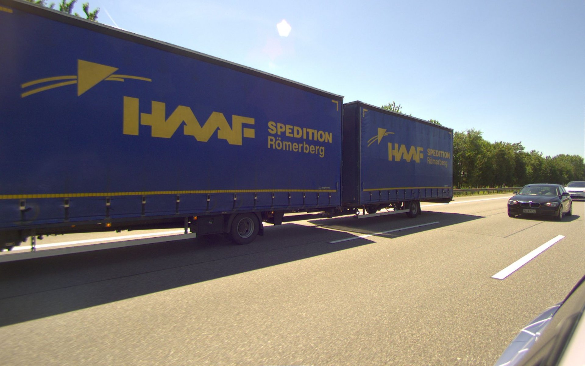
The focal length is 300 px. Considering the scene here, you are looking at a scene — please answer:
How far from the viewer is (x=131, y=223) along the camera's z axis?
5.96 meters

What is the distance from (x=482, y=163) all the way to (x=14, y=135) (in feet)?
186

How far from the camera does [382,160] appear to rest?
10577 millimetres

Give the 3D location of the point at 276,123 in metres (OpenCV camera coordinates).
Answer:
(-0.29, -1.32, 7.47)

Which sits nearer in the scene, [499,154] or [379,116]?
[379,116]

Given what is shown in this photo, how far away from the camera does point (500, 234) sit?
832 centimetres

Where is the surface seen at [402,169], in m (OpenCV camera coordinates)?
(4.33, -0.36, 11.50)

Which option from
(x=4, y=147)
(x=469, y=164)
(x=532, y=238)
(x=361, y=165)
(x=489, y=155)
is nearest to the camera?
(x=4, y=147)

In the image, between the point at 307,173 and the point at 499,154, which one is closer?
the point at 307,173

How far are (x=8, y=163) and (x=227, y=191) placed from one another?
3518 mm

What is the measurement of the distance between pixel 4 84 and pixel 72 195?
1802 millimetres

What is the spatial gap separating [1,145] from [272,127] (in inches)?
192

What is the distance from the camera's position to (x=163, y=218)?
6358 millimetres

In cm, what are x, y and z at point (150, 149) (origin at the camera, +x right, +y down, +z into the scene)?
(-254, -53, 557)

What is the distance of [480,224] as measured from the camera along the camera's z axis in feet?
33.9

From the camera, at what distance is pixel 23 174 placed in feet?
14.8

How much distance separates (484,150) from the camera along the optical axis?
4679cm

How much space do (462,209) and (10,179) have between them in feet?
57.5

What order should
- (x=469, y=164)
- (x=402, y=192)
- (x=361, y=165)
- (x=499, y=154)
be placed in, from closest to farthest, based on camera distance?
(x=361, y=165) → (x=402, y=192) → (x=469, y=164) → (x=499, y=154)

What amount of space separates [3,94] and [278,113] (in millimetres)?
5013

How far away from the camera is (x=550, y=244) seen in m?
7.36

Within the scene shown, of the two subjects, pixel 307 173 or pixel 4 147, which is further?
pixel 307 173

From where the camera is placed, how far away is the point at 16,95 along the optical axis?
4.55 meters
